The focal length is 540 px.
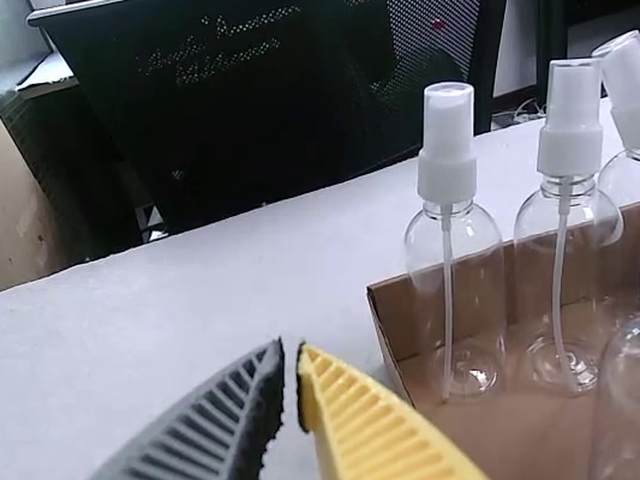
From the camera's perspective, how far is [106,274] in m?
0.42

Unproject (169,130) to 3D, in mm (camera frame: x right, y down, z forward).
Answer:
(-152, -111, 550)

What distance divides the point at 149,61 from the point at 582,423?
17.64 inches

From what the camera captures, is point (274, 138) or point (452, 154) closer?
point (452, 154)

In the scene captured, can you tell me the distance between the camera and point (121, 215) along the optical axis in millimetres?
987

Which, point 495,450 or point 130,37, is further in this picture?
point 130,37

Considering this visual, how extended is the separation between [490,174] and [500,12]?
24.8 centimetres

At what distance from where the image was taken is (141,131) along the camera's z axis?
539mm

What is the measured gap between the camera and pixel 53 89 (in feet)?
2.77

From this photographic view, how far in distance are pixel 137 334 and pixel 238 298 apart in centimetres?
7.0

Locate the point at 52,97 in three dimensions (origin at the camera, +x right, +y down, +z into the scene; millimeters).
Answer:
(-430, -228, 873)

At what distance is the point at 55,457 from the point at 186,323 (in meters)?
0.11

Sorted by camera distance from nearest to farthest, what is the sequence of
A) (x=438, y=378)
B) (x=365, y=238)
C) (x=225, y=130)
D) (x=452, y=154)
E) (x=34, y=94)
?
(x=452, y=154), (x=438, y=378), (x=365, y=238), (x=225, y=130), (x=34, y=94)

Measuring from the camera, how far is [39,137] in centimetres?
84.2

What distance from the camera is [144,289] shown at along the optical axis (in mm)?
397

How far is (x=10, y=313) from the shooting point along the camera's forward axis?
1.317 ft

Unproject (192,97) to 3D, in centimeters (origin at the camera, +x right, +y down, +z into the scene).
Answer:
(-12.6, -14.1, 54.0)

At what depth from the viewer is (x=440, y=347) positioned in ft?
0.87

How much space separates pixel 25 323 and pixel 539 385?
339 mm

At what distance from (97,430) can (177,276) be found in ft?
0.41

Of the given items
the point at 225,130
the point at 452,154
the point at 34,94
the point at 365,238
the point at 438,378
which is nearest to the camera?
the point at 452,154

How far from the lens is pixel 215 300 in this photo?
0.38 m
